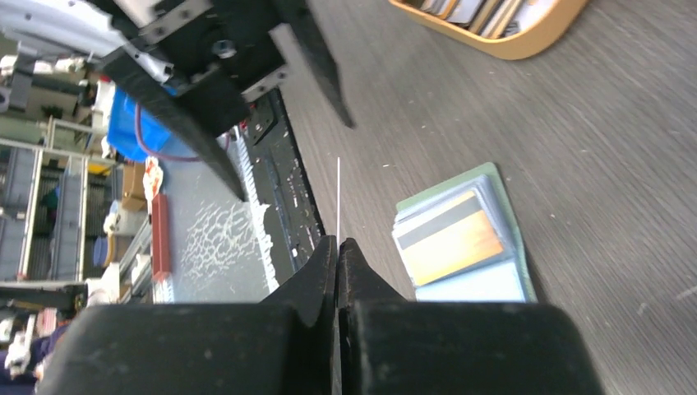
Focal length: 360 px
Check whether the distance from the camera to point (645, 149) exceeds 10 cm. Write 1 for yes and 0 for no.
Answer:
1
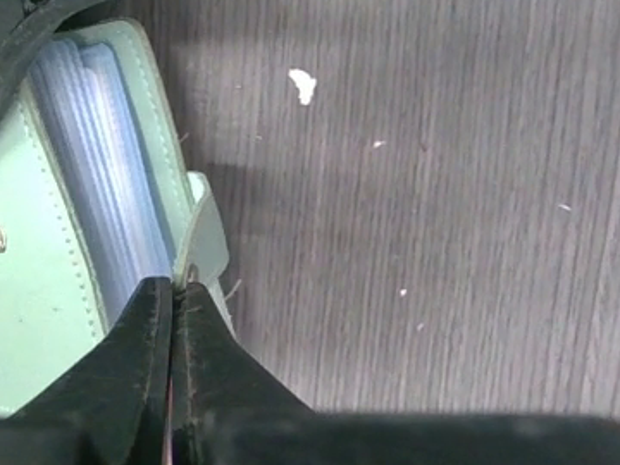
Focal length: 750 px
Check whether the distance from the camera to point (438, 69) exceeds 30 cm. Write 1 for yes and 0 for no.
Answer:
0
